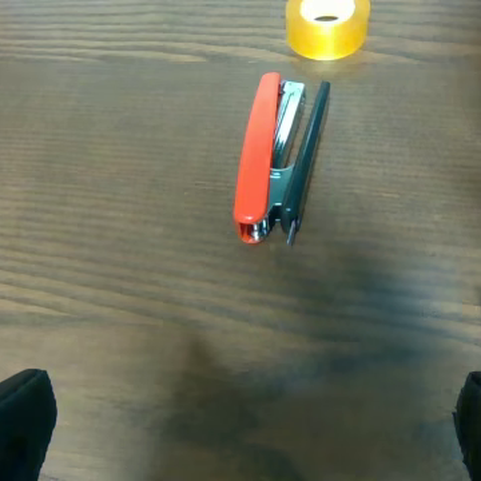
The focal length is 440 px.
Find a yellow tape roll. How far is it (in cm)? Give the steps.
Location: (326, 22)
Edges: (287, 30), (366, 30)
Span in the image = 366 - 287 = 79 px
Physical span ~ 4.9 cm
Depth = focal length * physical span / span in the image = 440 * 4.9 / 79 = 27.3 cm
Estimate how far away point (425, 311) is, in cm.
18.7
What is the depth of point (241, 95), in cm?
26.6
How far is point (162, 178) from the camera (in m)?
0.24
